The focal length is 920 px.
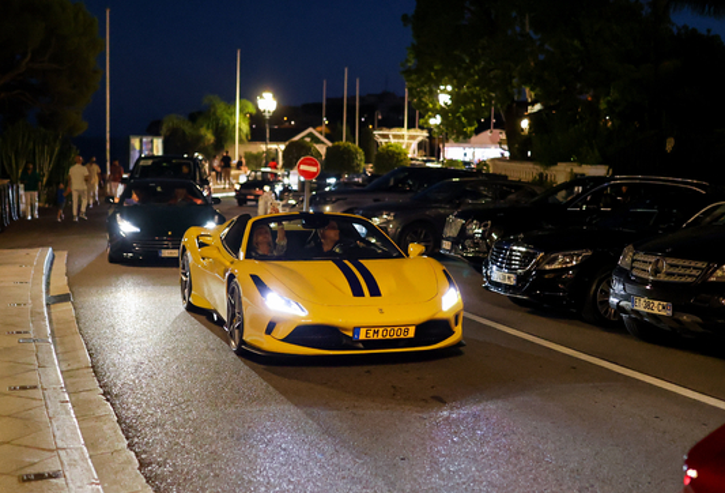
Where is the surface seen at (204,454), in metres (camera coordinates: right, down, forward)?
(-0.96, 1.26, 5.62)

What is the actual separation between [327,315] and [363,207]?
9863 millimetres

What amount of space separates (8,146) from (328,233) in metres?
28.3

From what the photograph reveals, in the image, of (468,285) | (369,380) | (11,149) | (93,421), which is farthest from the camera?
(11,149)

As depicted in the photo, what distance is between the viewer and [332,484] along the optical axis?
5050 mm

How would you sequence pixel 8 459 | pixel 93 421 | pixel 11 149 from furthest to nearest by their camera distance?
pixel 11 149
pixel 93 421
pixel 8 459

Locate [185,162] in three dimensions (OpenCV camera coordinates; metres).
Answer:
(-4.85, -2.29, 25.28)

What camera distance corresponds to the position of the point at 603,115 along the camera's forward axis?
32075 millimetres

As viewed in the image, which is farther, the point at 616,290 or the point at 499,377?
the point at 616,290

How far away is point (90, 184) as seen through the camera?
31.2 m

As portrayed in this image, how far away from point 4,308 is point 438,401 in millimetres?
5986

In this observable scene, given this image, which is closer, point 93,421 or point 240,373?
point 93,421

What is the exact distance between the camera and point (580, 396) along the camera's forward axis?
7.01 meters

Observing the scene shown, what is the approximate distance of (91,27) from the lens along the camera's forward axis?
55.1 metres

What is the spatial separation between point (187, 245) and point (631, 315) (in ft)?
17.2

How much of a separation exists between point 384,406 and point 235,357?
83.3 inches

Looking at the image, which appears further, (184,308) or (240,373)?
(184,308)

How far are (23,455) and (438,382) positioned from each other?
3290mm

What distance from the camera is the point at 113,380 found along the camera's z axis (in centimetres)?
757

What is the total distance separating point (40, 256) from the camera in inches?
625

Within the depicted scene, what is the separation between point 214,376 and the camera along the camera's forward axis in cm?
762

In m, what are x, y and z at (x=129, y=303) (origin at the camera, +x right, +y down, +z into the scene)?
(-2.90, 0.70, 11.54)

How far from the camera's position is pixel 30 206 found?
27.2m
